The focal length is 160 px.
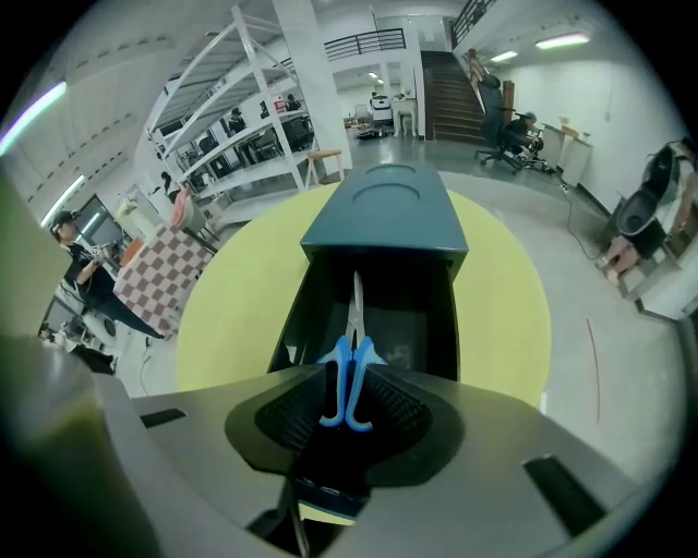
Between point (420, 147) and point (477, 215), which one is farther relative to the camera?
point (420, 147)

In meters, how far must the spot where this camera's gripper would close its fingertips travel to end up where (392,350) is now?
0.066

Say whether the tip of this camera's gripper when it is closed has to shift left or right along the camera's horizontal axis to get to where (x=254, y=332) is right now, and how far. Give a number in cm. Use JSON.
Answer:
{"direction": "left", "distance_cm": 11.2}

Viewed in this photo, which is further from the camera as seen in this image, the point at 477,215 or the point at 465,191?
the point at 465,191

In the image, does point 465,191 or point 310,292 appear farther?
point 465,191

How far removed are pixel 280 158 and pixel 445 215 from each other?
6.472ft

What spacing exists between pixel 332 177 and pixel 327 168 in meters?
0.360

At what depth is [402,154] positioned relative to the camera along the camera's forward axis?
5.566 feet

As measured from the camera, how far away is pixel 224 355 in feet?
0.571

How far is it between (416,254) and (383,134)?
3934 millimetres

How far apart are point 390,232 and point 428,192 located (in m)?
0.091

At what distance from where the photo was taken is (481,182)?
3.789ft

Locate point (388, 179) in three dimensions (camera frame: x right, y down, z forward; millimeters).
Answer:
(58, -143, 205)

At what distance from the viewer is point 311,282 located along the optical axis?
0.482ft

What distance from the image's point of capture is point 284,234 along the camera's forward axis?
0.297m

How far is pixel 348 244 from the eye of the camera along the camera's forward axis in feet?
0.448

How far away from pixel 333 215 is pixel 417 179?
0.440 ft

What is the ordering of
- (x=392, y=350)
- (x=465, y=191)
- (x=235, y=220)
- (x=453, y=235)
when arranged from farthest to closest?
(x=235, y=220), (x=465, y=191), (x=392, y=350), (x=453, y=235)

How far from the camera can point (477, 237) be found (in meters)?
0.202

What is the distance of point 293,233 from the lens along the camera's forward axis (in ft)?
0.957

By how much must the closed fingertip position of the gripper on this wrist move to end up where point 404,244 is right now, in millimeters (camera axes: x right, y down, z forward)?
(52, -82, 17)

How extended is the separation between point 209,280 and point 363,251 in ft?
1.028

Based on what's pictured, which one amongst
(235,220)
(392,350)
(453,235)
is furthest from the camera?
(235,220)

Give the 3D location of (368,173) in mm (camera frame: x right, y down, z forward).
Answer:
(32, -169, 229)

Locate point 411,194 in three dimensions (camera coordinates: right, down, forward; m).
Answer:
(0.074, -0.100, 0.169)

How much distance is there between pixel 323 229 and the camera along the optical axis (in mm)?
154
